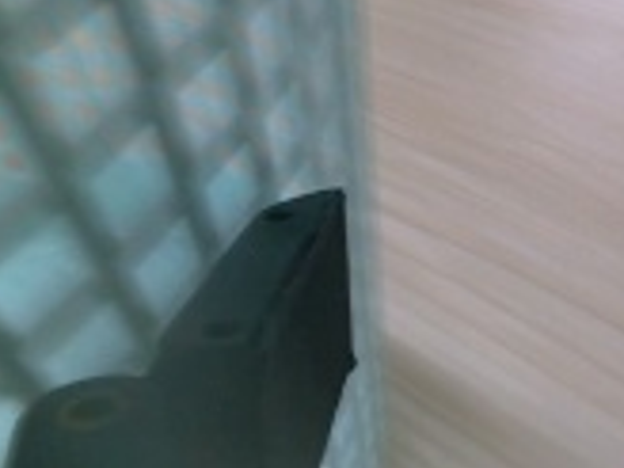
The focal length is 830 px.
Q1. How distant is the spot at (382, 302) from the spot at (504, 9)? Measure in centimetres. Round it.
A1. about 16 centimetres

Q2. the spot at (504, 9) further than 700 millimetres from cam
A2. no

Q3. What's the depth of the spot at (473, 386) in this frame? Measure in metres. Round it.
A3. about 0.24 metres

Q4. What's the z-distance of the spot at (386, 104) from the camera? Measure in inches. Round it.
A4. about 13 inches

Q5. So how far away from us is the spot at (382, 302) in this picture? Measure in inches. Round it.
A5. about 10 inches

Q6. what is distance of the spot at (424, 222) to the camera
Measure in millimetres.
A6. about 281 millimetres

